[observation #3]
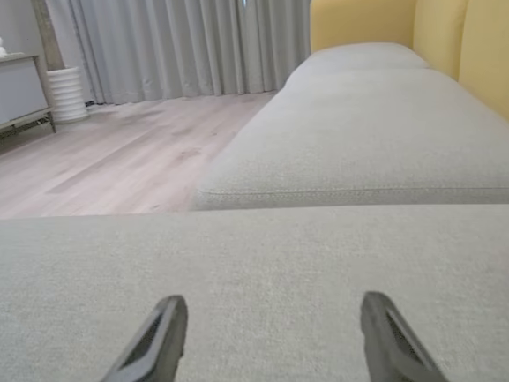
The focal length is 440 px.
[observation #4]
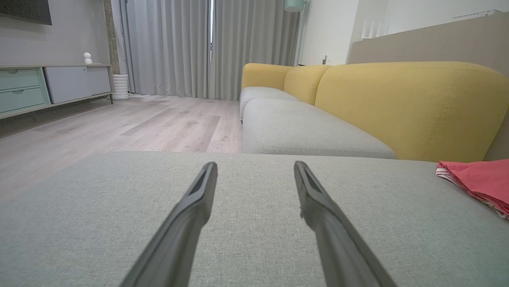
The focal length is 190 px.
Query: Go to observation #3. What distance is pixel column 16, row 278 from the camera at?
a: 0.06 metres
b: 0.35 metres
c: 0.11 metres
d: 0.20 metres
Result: b: 0.35 metres
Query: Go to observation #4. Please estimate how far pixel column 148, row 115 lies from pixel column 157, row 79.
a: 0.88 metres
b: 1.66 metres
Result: b: 1.66 metres
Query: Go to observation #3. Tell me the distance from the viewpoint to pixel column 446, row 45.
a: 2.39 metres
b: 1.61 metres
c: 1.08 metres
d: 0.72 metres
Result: b: 1.61 metres
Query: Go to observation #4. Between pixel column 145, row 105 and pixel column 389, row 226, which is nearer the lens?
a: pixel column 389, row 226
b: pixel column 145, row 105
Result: a: pixel column 389, row 226
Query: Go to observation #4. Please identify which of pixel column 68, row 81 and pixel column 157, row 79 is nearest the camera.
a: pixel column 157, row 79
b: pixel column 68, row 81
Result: b: pixel column 68, row 81
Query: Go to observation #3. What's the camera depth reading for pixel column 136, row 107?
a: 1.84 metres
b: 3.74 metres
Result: b: 3.74 metres
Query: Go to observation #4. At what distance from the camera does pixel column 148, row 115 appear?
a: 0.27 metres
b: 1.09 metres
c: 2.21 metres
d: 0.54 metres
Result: c: 2.21 metres
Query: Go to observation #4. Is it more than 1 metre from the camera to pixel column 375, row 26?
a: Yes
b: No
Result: a: Yes
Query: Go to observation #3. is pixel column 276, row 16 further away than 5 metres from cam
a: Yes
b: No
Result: b: No
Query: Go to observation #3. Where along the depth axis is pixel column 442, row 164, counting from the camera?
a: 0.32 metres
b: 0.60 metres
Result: b: 0.60 metres
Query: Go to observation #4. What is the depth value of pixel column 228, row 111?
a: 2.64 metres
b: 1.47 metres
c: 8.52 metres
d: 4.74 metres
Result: a: 2.64 metres
